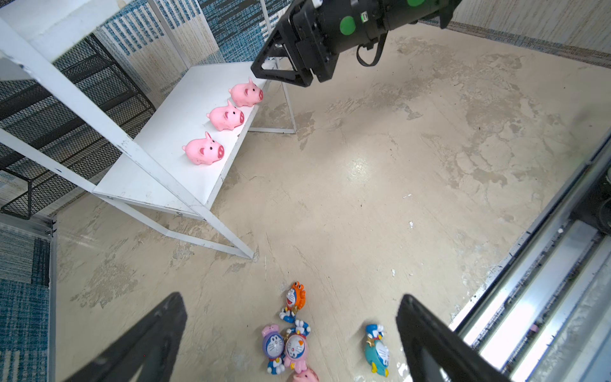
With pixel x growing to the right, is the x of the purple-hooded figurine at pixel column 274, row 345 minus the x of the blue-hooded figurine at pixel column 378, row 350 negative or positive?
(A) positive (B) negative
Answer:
(B) negative
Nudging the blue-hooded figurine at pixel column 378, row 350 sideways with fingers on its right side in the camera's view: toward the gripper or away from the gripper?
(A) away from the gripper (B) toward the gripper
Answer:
(B) toward the gripper
